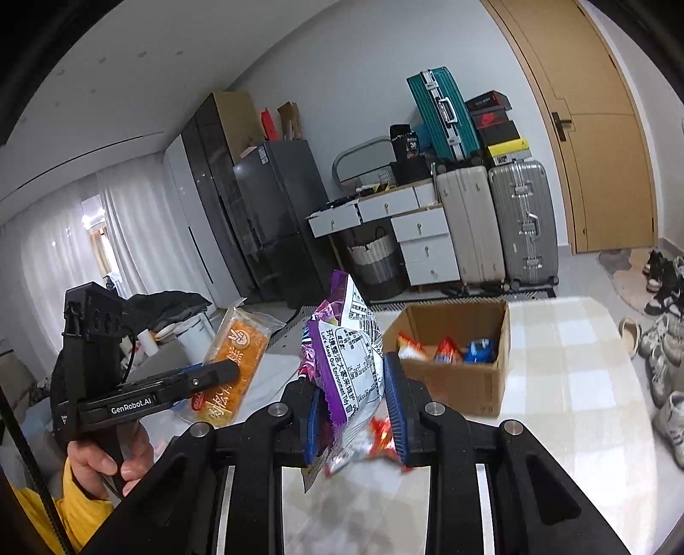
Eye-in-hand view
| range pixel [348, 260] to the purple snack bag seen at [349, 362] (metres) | 2.05 |
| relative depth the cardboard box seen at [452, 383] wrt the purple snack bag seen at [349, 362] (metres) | 0.22 |
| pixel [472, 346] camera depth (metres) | 0.40 |
